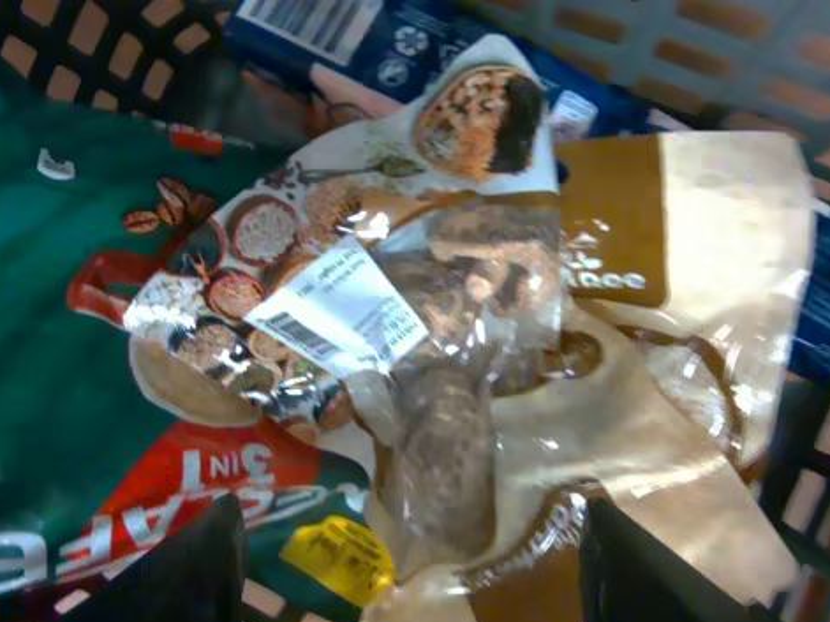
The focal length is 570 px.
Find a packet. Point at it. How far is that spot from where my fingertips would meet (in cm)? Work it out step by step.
Where the fingertips would meet: at (413, 525), depth: about 9.5 cm
Packet: at (688, 205), depth: about 19.2 cm
Forward = object depth - fingertip depth = 19.2 - 9.5 = 9.7 cm
Right of the fingertips: about 9.3 cm
Down from the fingertips: about -7.2 cm
Distance = sqrt(forward^2 + right^2 + down^2) = sqrt(9.7^2 + 9.3^2 + (-7.2)^2) = 15.2 cm
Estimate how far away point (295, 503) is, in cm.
21.0
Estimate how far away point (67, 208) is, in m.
0.17
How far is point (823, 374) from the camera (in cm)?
21.0
